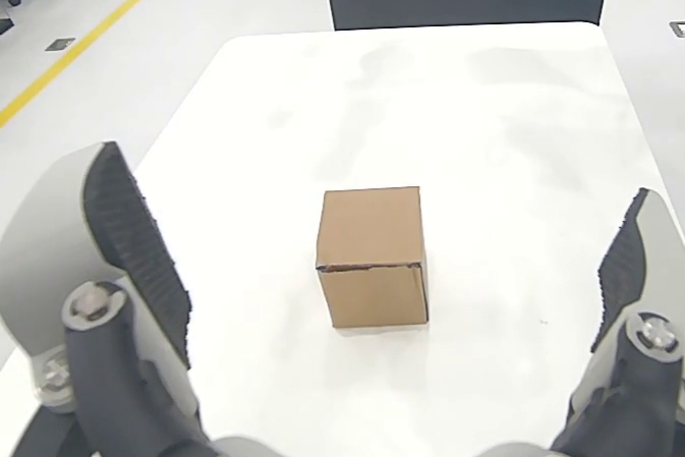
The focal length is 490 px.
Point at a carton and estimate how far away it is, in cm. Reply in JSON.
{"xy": [370, 259], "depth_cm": 35.6}
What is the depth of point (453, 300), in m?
0.42
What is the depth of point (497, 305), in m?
0.41
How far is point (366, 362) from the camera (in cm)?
38.8
